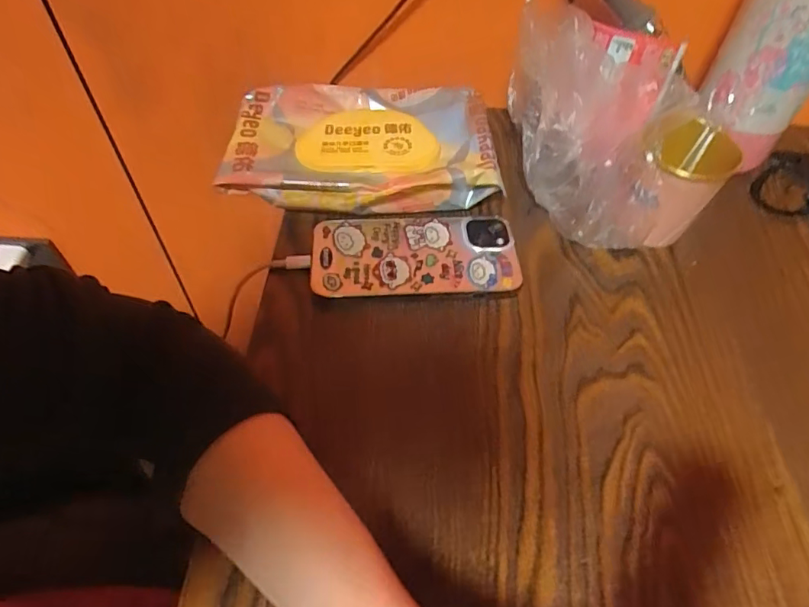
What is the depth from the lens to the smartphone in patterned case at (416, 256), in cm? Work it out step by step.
Edge pixels: (311, 259), (517, 253)
Real size across the view ≈ 15.1 cm
Size in the image = √((517 − 311)² + (259 − 253)²) = 206 px
Focal length ≈ 530 px
Distance = focal length × real size / size in the image = 530 × 15.1 / 206 = 38.8 cm
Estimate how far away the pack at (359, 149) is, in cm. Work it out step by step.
Edge pixels: (214, 178), (504, 185)
Real size across the view ≈ 24.1 cm
Size in the image = √((504 − 214)² + (185 − 178)²) = 290 px
Distance = focal length × real size / size in the image = 530 × 24.1 / 290 = 44.0 cm
